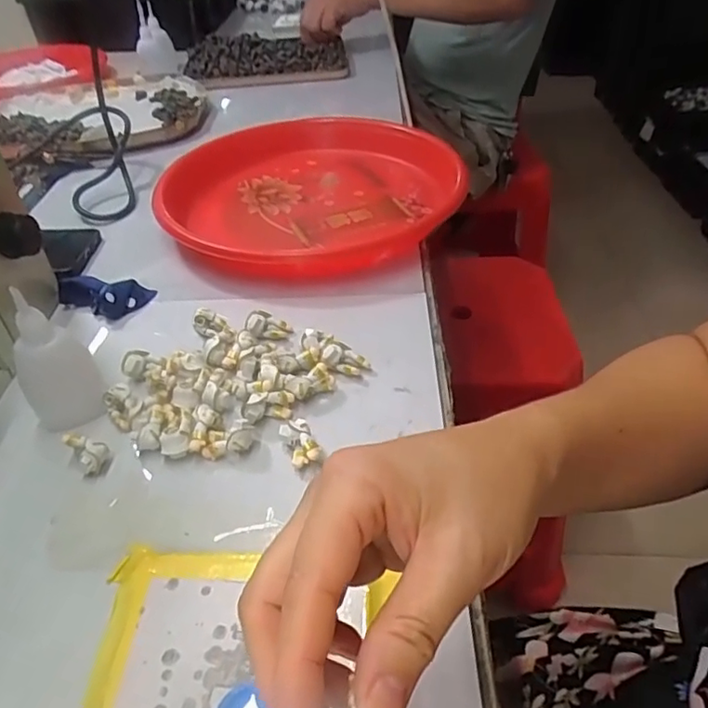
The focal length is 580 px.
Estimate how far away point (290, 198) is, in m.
0.554
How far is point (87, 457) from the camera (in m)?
0.339
